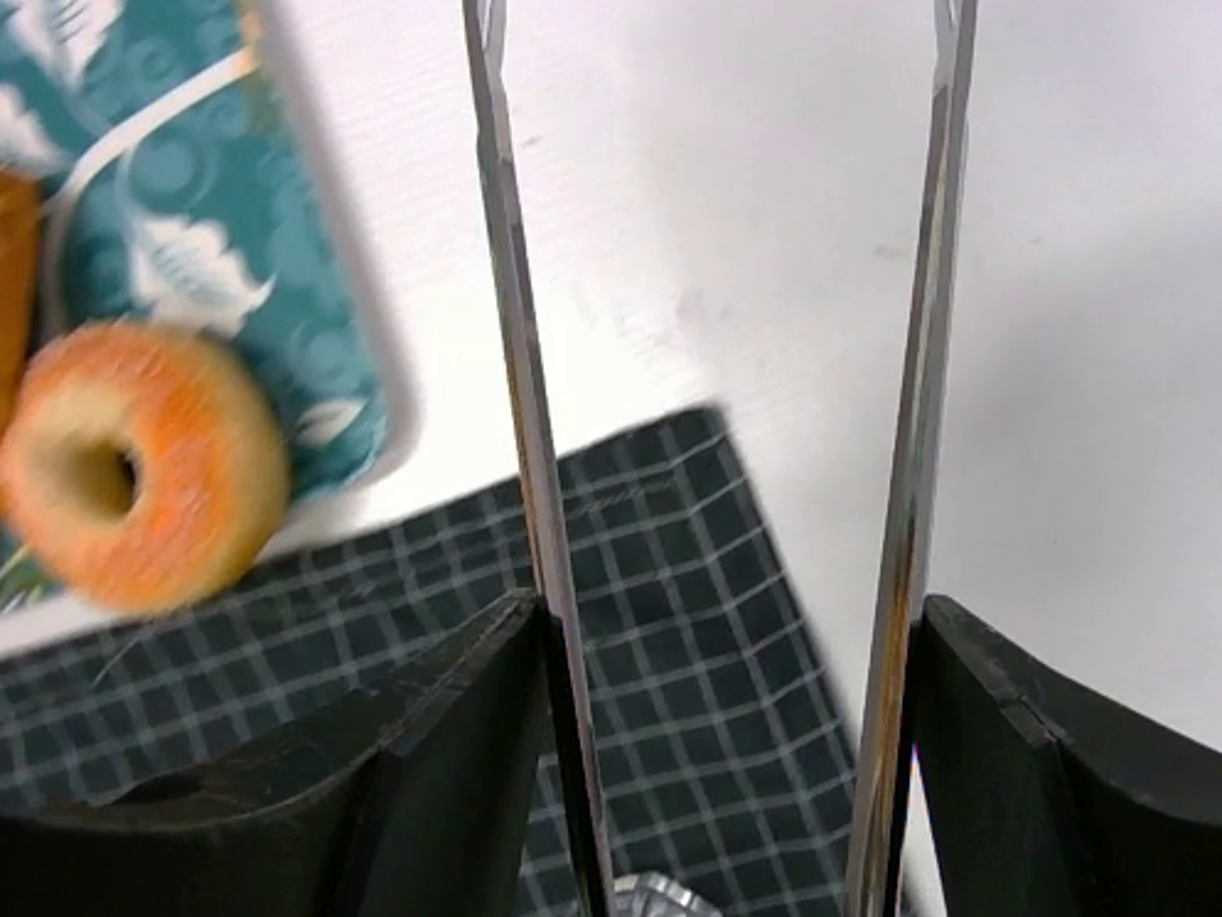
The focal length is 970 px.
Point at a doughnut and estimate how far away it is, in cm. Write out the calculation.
Position in the image: (141, 463)
Edge pixels: (22, 379), (260, 549)
Apparent span = √((260 − 22)² + (549 − 379)²) = 292 px
Physical span ≈ 8.9 cm
Depth = focal length × physical span / apparent span = 970 × 8.9 / 292 = 29.6 cm
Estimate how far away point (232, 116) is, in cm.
31.6
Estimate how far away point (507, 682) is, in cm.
11.9
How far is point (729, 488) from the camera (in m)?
0.31
